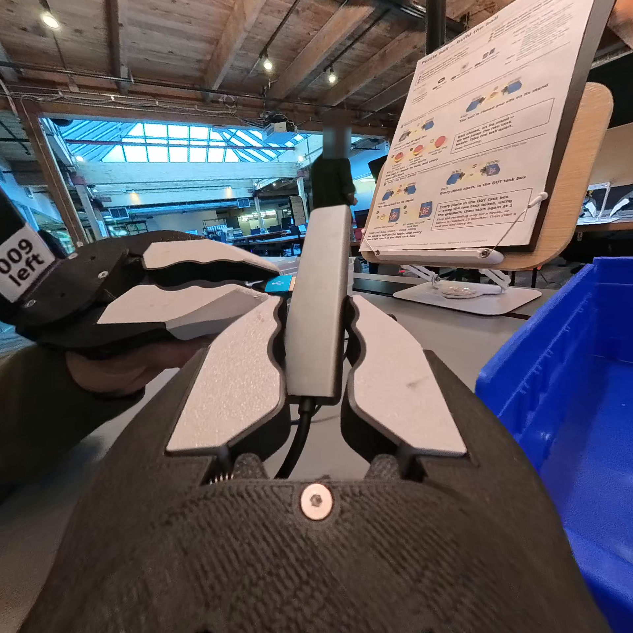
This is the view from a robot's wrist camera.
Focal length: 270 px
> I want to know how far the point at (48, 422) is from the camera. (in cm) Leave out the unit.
18.1
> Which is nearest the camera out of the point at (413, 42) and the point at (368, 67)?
point at (413, 42)
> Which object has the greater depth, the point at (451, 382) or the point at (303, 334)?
point at (303, 334)
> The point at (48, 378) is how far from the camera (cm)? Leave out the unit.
17.5
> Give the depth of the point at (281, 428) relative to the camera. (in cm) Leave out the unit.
7.3
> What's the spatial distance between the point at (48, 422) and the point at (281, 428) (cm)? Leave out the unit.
20.8
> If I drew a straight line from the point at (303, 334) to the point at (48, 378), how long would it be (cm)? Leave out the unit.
18.2
